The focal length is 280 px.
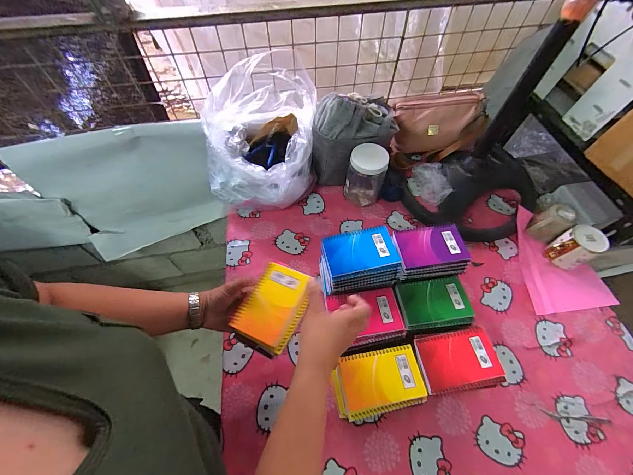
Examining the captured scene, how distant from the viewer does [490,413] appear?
550mm

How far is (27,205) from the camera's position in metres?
0.80

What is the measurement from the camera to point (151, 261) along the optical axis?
3.826 ft

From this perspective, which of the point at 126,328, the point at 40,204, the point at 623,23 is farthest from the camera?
the point at 40,204

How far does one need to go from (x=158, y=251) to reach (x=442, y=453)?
114.4 centimetres

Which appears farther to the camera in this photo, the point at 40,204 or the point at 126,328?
the point at 40,204

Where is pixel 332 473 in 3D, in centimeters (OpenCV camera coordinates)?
(2.9, 43.0, 50.5)

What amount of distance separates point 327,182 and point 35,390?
0.74 metres

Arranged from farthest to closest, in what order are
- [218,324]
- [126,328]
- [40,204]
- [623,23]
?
[40,204], [623,23], [218,324], [126,328]

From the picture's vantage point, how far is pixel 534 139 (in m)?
1.05

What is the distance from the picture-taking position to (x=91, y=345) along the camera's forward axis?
23.4 centimetres

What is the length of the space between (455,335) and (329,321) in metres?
0.27

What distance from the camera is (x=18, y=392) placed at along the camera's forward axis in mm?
176

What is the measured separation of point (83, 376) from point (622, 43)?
1.07 m

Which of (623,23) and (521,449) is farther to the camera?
(623,23)

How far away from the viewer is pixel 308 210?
0.80m

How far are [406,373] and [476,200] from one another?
0.57m

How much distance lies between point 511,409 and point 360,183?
0.61 m

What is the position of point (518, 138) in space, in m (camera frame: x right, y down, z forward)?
(0.756, -0.372, 1.038)

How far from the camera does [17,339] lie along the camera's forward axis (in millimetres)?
194

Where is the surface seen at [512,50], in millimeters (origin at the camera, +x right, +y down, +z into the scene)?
(540, -514, 761)

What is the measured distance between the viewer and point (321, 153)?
76.1 centimetres

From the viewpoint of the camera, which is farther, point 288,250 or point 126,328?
point 288,250
